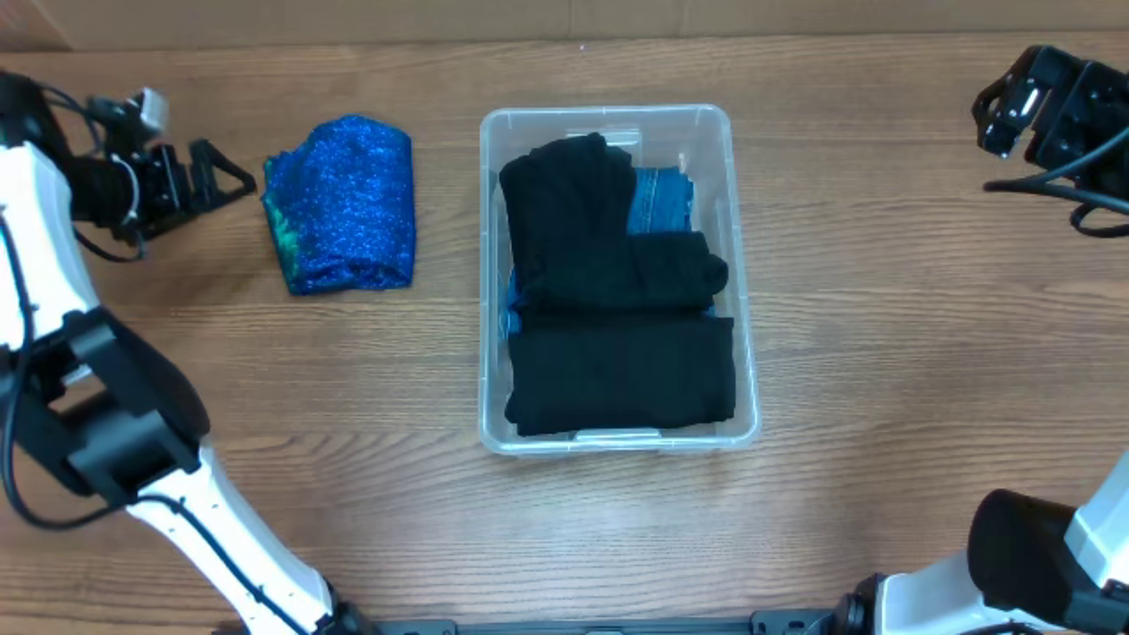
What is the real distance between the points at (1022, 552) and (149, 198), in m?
0.74
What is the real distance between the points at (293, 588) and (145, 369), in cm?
23.1
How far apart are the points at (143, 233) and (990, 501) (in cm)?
78.5
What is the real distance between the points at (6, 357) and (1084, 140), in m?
0.67
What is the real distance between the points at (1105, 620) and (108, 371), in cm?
57.7
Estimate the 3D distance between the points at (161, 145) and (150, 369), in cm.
30.8
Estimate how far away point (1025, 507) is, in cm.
46.4
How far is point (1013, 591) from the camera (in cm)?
44.5
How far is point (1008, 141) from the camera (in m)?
0.51
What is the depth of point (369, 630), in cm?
72.7
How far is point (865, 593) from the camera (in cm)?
71.7
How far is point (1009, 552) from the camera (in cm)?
45.9
